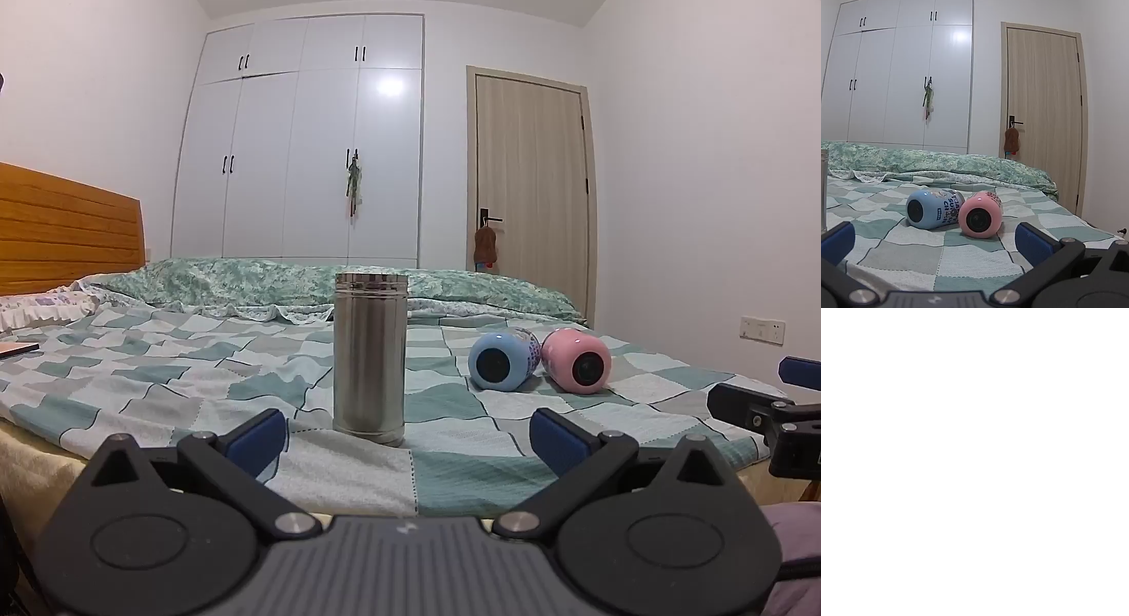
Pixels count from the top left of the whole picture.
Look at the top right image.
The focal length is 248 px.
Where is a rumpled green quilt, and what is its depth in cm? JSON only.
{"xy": [935, 163], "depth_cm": 121.8}
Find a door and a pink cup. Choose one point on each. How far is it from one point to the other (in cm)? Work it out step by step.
Door: at (1043, 112), depth ≈ 225.7 cm
Pink cup: at (980, 215), depth ≈ 43.6 cm
Offset across the image ≈ 113.8 cm
Depth offset = 225.7 - 43.6 = 182.1 cm
Distance = √(offset across the image² + depth offset²) = √(113.8² + 182.1²) = 214.7 cm
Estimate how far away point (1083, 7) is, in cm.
202.7
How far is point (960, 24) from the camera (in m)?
2.368
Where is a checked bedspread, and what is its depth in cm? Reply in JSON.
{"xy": [902, 255], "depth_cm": 33.2}
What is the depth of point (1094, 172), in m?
2.065
